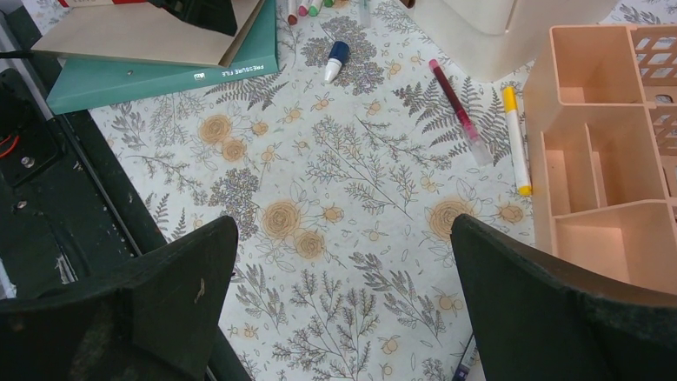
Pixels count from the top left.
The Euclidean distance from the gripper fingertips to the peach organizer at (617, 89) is 12.5 in.
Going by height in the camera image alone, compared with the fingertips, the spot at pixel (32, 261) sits lower.
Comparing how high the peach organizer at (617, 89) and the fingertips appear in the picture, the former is higher.
